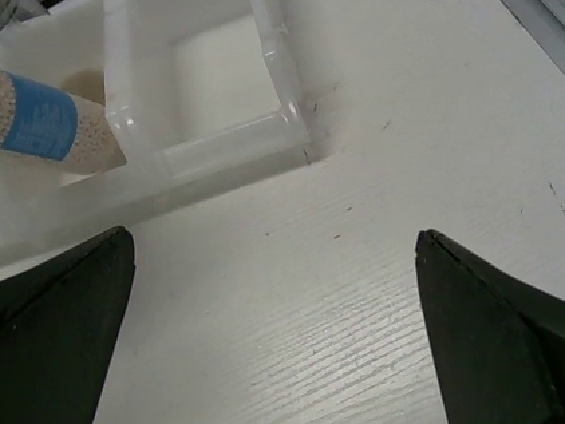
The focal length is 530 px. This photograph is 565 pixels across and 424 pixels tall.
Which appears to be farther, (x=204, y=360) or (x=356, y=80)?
(x=356, y=80)

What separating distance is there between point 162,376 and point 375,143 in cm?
22.2

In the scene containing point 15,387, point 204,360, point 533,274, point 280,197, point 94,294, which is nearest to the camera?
point 15,387

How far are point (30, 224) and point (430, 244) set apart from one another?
1.202 feet

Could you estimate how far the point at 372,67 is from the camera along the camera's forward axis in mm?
409

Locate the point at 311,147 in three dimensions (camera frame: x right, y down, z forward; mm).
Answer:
(22, -49, 399)

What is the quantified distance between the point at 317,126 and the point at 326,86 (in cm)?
3.7

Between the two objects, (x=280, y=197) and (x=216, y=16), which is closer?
(x=280, y=197)

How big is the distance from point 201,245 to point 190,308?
47 mm

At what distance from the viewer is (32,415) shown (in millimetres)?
96

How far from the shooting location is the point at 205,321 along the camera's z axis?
14.66 inches

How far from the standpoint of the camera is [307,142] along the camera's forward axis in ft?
1.22

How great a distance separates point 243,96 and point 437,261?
0.33 meters

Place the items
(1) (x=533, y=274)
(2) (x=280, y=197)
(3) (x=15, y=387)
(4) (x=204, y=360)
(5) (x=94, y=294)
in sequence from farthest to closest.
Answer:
(2) (x=280, y=197) → (4) (x=204, y=360) → (1) (x=533, y=274) → (5) (x=94, y=294) → (3) (x=15, y=387)

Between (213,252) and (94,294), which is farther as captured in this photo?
(213,252)

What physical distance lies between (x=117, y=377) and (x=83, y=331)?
28.5 centimetres

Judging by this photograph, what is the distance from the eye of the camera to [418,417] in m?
0.30

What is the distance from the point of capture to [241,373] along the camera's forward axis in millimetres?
349

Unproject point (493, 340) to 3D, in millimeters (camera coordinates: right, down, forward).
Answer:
(38, 23, 94)

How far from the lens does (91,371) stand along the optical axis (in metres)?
0.12

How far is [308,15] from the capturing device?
1.485 ft

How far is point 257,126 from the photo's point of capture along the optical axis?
1.212 feet

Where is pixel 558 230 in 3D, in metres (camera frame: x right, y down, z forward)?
(0.170, 0.011, 0.317)
